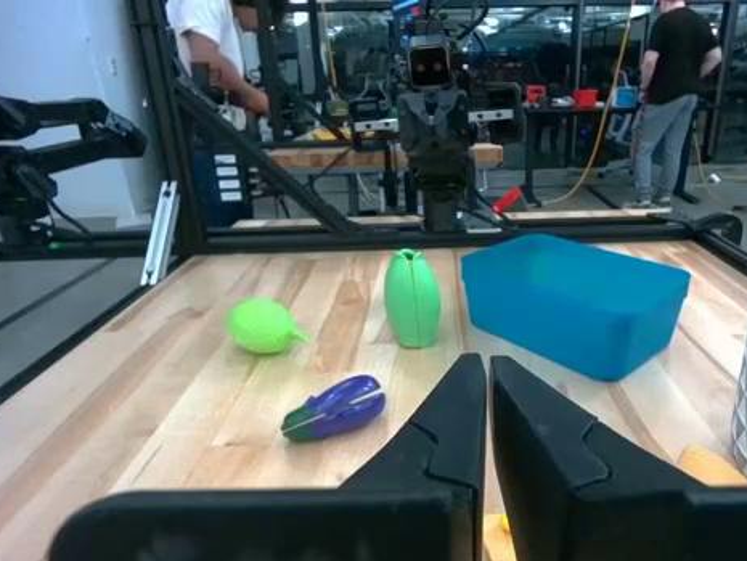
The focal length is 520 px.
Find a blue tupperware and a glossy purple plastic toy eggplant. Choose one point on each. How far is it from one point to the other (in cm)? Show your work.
Blue tupperware: pixel (582, 303), depth ≈ 42.0 cm
Glossy purple plastic toy eggplant: pixel (334, 412), depth ≈ 36.1 cm
Offset across the image ≈ 20.0 cm
Depth offset = 42.0 - 36.1 = 5.9 cm
Total distance = √(offset across the image² + depth offset²) = √(20.0² + 5.9²) = 20.9 cm
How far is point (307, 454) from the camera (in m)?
0.35
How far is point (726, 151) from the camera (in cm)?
491.4
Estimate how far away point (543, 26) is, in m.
4.21
